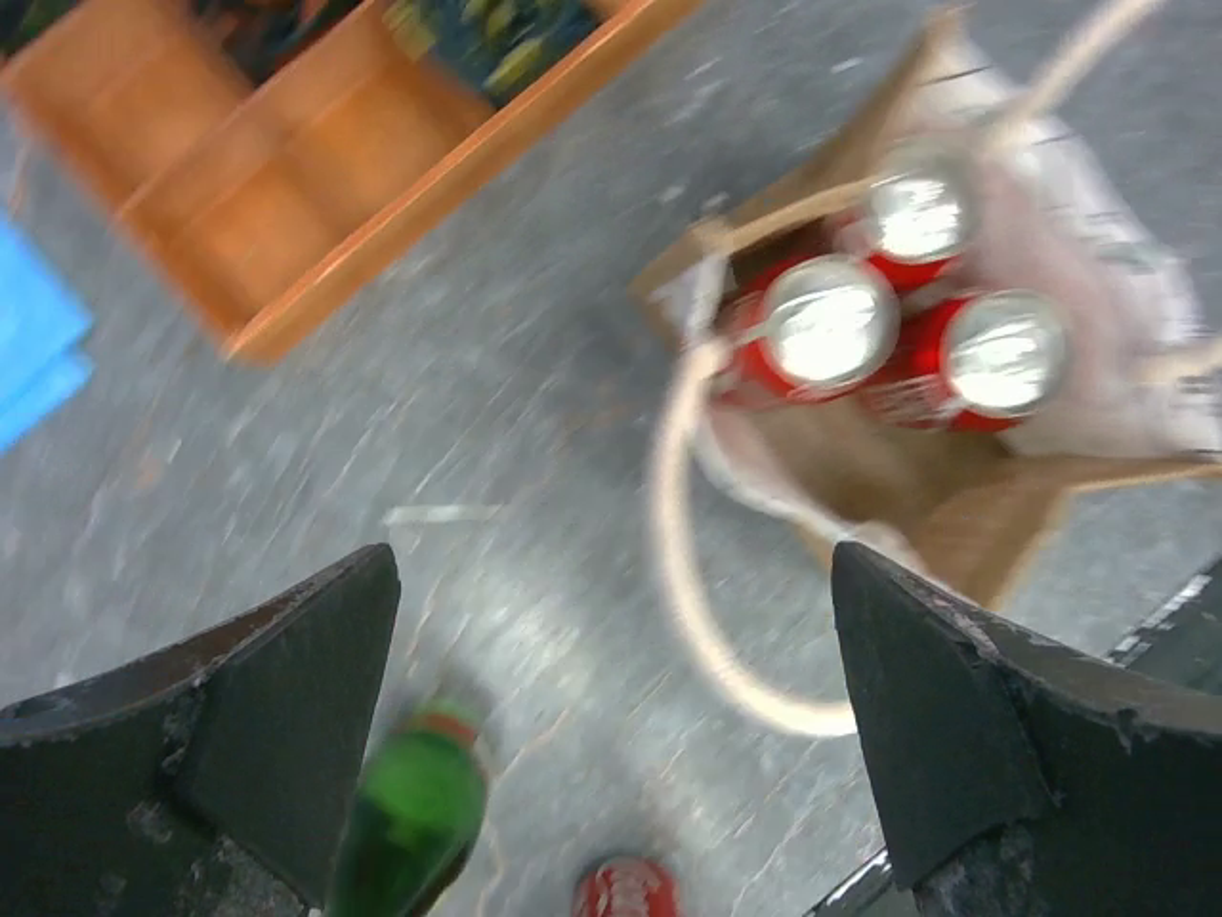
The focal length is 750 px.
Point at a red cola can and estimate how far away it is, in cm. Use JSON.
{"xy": [978, 362], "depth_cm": 31.2}
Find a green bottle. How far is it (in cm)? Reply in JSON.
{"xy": [417, 810], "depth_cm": 31.8}
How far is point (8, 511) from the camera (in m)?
0.41
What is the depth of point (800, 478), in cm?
42.3
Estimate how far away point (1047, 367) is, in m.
0.31
